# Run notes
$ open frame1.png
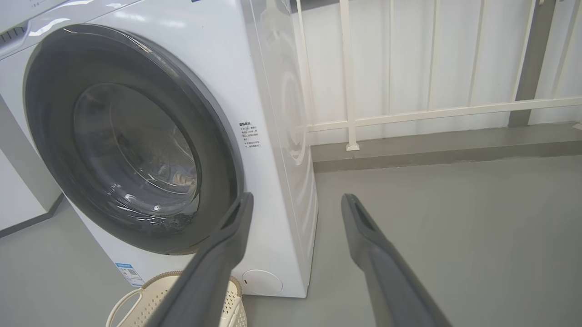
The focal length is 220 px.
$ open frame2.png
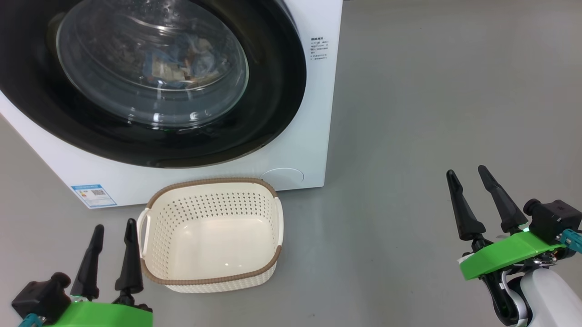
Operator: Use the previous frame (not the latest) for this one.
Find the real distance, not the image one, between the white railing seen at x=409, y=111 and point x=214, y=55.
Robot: 103.5 cm.
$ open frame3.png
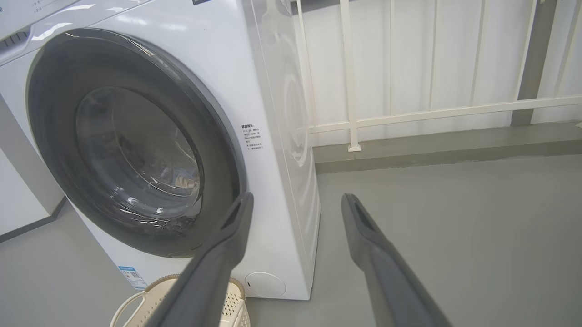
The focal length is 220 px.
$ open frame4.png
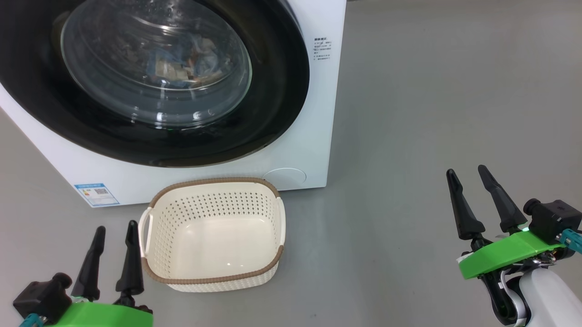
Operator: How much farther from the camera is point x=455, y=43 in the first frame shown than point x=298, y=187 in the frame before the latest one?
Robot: 40.6 cm.
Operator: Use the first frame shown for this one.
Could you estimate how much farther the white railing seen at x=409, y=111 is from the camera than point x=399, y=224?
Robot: 34.4 cm.
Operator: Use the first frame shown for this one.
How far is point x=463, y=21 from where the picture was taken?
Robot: 88.8 cm.
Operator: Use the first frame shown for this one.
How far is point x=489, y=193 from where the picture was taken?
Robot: 78.4 cm.
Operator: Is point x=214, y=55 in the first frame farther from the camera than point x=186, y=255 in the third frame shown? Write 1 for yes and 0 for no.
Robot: 0
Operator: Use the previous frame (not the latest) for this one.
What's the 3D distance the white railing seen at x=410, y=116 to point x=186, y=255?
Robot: 107.3 cm.
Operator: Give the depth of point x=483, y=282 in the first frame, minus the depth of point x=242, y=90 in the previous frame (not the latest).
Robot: 15.4 cm.
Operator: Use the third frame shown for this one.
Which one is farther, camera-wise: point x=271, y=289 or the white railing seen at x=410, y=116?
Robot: The white railing seen at x=410, y=116.
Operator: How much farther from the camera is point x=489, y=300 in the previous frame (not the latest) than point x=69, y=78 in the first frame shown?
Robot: 8.5 cm.
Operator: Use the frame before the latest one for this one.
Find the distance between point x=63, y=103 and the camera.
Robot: 40.5 cm.
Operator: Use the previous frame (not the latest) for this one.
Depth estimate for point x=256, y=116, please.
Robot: 36.0 cm.
